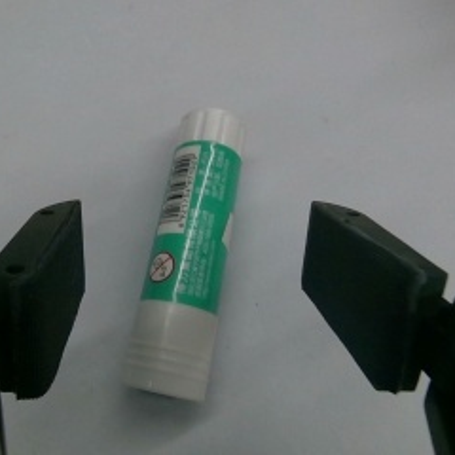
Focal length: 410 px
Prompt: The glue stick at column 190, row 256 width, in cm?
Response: Approximately 2.3 centimeters.

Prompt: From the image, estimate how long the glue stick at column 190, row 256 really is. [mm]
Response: My estimate is 94 millimeters.

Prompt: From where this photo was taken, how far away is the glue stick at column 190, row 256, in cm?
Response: I'd estimate 12.6 centimeters.

